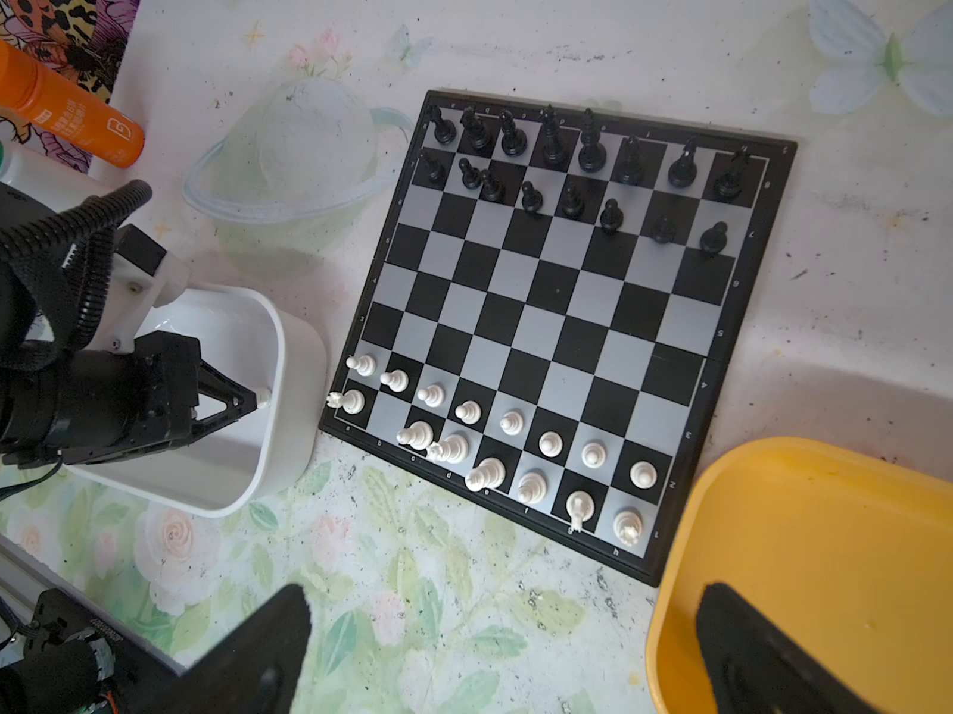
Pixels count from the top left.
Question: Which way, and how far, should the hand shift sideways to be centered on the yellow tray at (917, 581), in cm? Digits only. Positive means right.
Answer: 24.1

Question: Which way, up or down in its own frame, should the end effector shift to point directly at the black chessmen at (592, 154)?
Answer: up

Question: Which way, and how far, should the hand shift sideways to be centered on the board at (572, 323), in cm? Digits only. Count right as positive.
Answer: 5.2

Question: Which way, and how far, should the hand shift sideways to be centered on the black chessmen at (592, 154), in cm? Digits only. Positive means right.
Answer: 6.7

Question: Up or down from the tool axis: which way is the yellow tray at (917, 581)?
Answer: down

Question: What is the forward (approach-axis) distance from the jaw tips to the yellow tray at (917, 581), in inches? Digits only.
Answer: 3.6

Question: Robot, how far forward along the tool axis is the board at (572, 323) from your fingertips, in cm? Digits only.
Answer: 21.1

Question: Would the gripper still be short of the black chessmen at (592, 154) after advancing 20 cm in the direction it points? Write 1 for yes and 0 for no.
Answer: 1

